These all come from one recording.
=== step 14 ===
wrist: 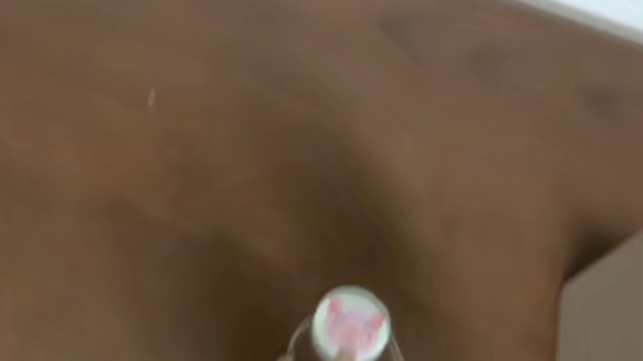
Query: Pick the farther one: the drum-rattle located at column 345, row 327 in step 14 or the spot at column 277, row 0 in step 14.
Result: The spot at column 277, row 0 in step 14.
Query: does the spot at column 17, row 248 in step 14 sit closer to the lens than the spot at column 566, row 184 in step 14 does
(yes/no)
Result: Yes.
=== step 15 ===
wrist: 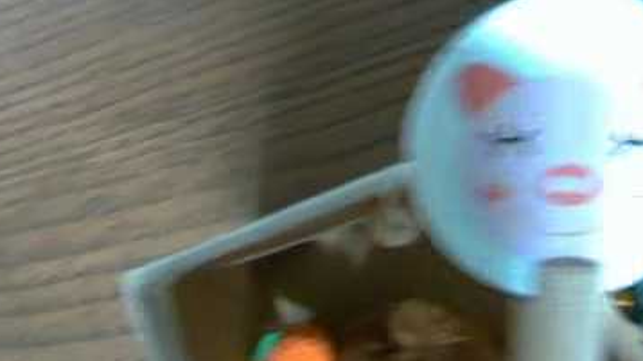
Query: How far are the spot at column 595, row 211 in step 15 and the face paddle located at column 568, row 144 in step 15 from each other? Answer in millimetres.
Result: 11 mm.
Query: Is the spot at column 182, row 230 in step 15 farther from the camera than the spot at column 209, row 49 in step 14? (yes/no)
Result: No.
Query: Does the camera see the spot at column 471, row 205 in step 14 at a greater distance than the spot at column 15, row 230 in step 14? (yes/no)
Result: Yes.
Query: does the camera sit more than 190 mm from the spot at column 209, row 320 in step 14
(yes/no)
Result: Yes.
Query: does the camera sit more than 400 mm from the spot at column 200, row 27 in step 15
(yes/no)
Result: No.
